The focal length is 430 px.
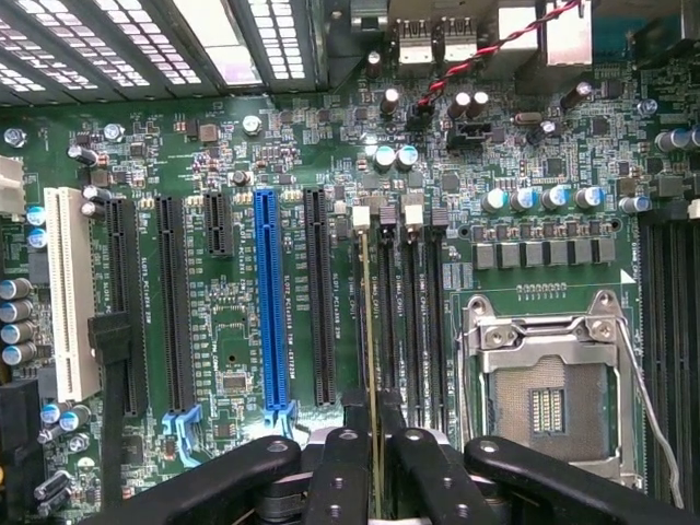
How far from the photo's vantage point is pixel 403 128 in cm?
18.5

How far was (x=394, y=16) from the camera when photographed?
0.163 meters

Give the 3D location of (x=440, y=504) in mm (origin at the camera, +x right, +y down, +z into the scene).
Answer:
(16, 43, 77)

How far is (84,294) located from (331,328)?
103mm

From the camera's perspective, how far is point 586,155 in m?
0.186

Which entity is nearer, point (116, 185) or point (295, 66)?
point (295, 66)

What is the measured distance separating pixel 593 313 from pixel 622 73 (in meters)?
0.106

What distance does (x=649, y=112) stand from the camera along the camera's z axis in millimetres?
186

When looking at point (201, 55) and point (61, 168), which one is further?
point (61, 168)

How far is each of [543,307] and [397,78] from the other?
0.117 metres

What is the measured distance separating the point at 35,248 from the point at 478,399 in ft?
0.651

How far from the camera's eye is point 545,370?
0.185 metres

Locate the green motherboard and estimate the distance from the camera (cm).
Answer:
(220, 143), 18.4 cm

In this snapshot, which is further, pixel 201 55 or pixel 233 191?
pixel 233 191

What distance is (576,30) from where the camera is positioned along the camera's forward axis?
0.512 feet

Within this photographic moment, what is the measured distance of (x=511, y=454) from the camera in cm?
9.9

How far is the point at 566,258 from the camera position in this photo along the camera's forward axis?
0.182m

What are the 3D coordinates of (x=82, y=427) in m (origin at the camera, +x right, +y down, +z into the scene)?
(-0.116, 0.069, 0.185)

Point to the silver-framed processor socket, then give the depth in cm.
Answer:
(544,399), 18.5 cm

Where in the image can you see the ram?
(371, 329)
